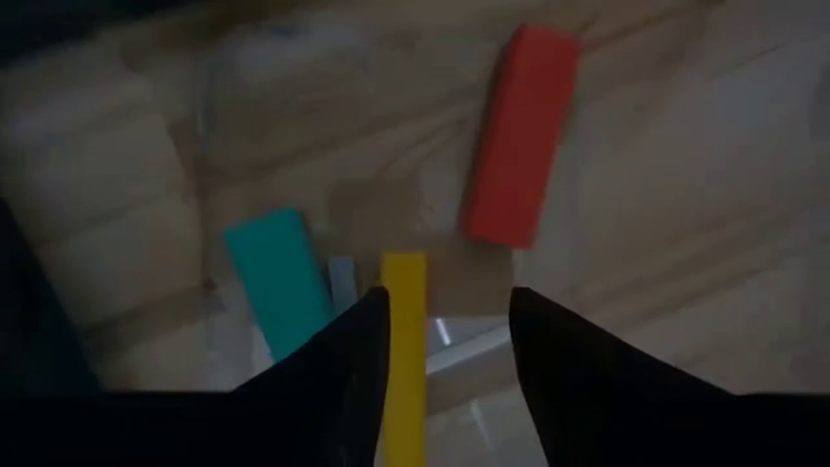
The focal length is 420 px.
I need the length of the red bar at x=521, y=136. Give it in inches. approximately 3.1 in
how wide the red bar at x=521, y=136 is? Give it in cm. approximately 2.8 cm
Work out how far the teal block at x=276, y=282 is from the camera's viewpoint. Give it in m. approximately 0.145 m
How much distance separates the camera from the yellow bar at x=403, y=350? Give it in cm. approximately 13.4 cm
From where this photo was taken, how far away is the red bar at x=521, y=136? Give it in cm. approximately 15.0 cm
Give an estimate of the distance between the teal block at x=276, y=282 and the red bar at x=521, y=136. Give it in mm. approximately 100 mm
